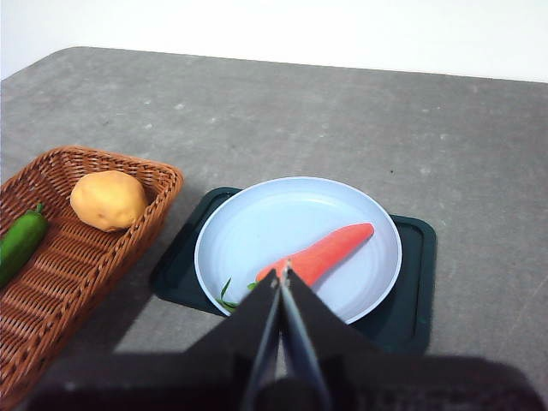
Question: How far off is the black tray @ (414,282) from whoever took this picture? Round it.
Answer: roughly 36 cm

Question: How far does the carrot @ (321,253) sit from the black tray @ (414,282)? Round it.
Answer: roughly 9 cm

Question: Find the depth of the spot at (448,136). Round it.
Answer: roughly 53 cm

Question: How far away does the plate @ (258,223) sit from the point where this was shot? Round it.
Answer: roughly 42 cm

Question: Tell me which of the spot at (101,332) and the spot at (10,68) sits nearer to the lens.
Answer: the spot at (101,332)

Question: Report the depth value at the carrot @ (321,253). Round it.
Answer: roughly 35 cm

